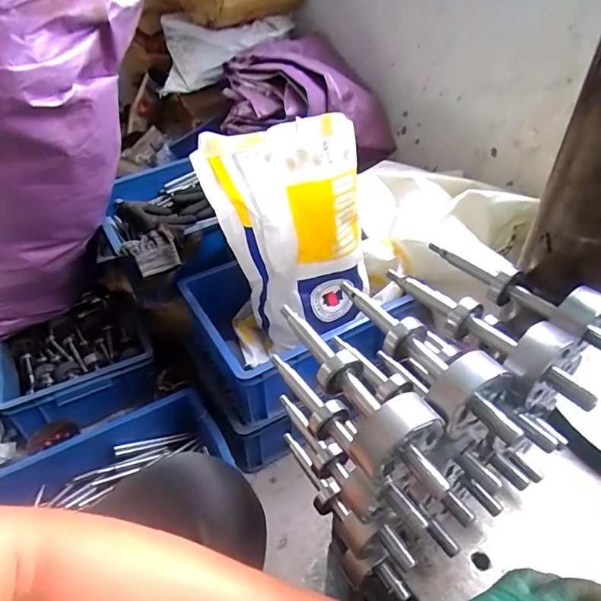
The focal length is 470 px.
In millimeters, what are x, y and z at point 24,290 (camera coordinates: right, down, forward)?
(-521, -18, 891)

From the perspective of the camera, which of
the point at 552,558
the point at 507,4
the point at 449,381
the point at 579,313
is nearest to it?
the point at 449,381

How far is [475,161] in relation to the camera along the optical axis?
1.065m

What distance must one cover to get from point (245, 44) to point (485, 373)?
3.876ft

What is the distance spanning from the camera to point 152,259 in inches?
32.01

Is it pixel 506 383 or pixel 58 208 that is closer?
pixel 506 383

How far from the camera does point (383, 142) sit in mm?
1179

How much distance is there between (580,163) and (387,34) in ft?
3.295

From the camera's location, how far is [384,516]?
31.6 centimetres

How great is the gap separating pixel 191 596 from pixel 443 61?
3.500ft

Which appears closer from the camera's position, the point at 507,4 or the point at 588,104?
the point at 588,104

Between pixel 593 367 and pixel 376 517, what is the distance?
13.07 inches

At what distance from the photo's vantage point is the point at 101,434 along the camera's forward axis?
83.7 cm

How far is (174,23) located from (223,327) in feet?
2.577

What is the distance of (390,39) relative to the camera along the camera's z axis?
3.751 feet

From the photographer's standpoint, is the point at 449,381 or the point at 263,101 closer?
the point at 449,381

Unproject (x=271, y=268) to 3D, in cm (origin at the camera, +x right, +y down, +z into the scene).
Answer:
(-5.2, -5.7, 83.1)

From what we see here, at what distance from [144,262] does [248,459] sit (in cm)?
40.4

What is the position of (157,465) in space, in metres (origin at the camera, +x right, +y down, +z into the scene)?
(-0.128, 0.148, 0.423)

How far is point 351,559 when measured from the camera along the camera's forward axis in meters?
0.353

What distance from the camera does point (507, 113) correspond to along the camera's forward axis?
37.61 inches

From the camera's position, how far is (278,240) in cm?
77.9

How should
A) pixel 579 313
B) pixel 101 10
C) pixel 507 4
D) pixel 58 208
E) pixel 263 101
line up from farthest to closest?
pixel 263 101, pixel 507 4, pixel 58 208, pixel 101 10, pixel 579 313
